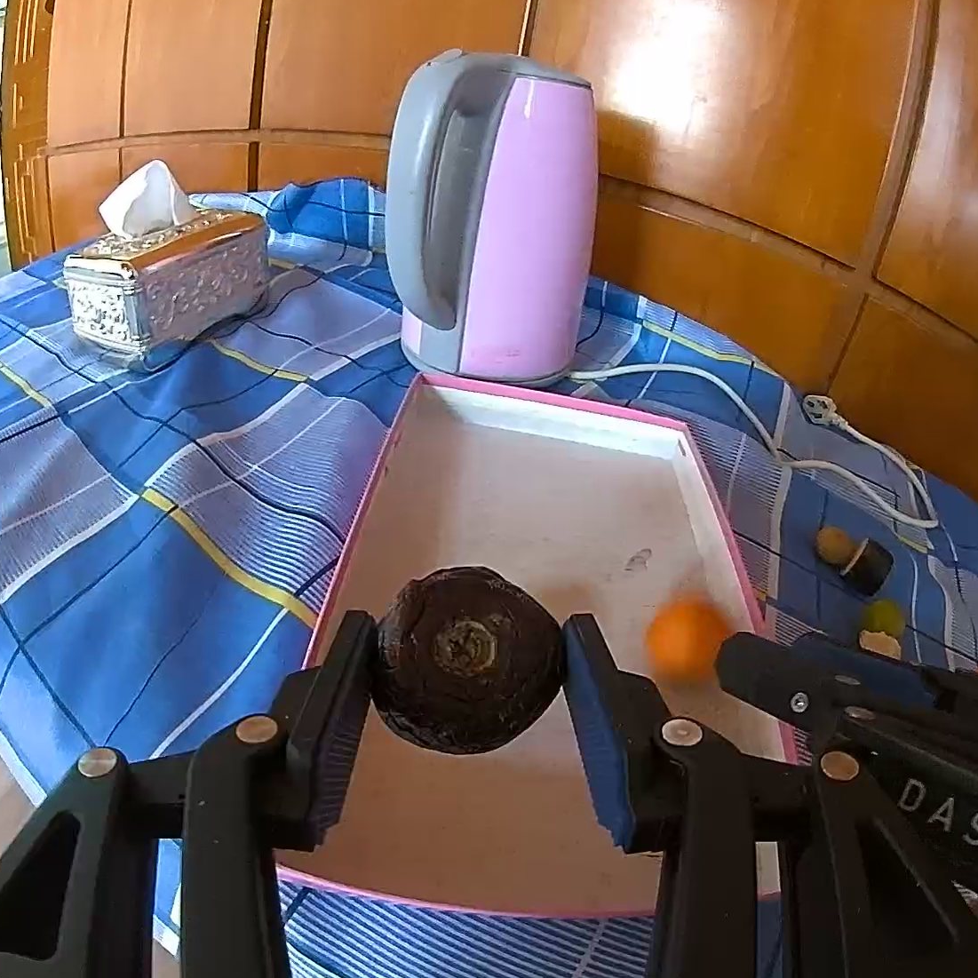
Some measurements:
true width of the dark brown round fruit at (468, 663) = 1.5 inches
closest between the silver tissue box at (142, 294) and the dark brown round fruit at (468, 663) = The dark brown round fruit
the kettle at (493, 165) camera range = 11.8 inches
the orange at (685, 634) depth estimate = 8.2 inches
